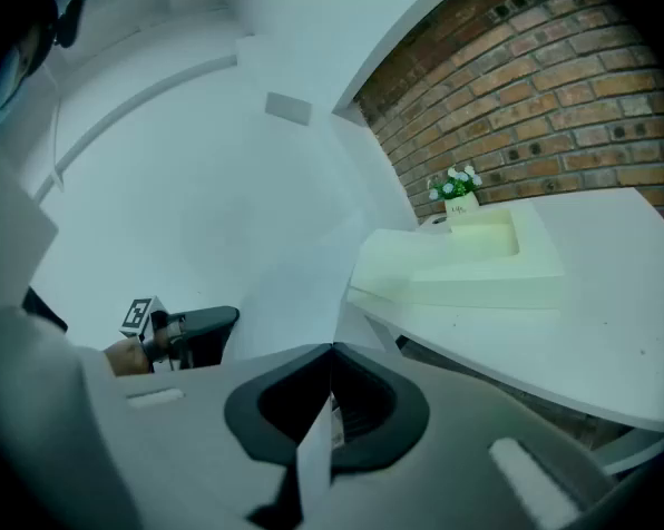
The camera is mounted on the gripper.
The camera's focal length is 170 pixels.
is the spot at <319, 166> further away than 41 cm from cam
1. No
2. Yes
2
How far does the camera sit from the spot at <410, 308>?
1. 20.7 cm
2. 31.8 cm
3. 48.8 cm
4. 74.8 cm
2
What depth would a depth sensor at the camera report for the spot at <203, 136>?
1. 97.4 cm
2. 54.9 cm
2
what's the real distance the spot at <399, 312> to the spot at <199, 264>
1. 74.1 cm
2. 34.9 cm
1
